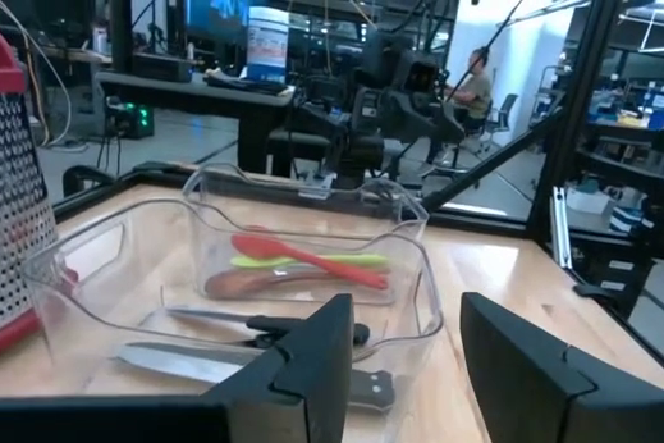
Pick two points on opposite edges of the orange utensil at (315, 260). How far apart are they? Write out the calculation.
Physical size ≈ 18.6 cm
Edges: (232, 239), (385, 278)
Size in pixels = √((385 − 232)² + (278 − 239)²) = 158 px
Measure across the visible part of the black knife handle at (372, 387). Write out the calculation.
Physical size ≈ 2.8 cm
Edges: (371, 408), (373, 373)
Size in pixels = √((373 − 371)² + (408 − 373)²) = 35 px
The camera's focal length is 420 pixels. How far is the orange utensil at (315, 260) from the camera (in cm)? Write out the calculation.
Distance from the camera = focal length × physical size / size in pixels = 420 × 18.6 / 158 = 49.4 cm
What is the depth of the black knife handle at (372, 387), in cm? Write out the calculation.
Distance from the camera = focal length × physical size / size in pixels = 420 × 2.8 / 35 = 33.6 cm
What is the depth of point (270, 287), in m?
0.46
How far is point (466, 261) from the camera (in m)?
0.63
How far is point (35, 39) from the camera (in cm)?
390.1
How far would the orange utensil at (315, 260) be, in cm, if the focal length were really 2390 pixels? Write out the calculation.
Distance from the camera = focal length × physical size / size in pixels = 2390 × 18.6 / 158 = 281.4 cm
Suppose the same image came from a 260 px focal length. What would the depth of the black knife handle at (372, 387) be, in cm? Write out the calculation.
Distance from the camera = focal length × physical size / size in pixels = 260 × 2.8 / 35 = 20.8 cm
